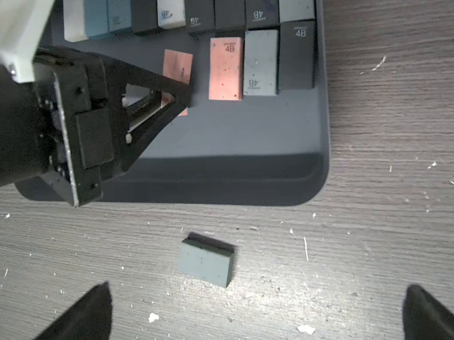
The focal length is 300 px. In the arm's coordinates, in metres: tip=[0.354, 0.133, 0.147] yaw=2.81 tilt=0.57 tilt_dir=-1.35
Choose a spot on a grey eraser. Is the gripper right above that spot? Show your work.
Grey eraser: at (204, 260)
Going straight down, the gripper lands at: (323, 204)
Error right in the image ≈ -0.095 m
Error up in the image ≈ -0.047 m
Image right, in the arm's axes = (cos(yaw), sin(yaw)) = (cos(2.81), sin(2.81)) = (-0.946, 0.326)
Image up, in the arm's axes = (-sin(yaw), cos(yaw)) = (-0.326, -0.946)
Move = error right · image right + error up · image up = -0.095 · (-0.946, 0.326) + (-0.047) · (-0.326, -0.946) = (0.105, 0.013) m
Goal = tip + move = (0.354, 0.133) + (0.105, 0.013) = (0.459, 0.146) m
Length of the move = √(0.105² + 0.013²) = 0.106 m
Lined up (within 0.02 m)? 0.106 ≥ 0.02, so no
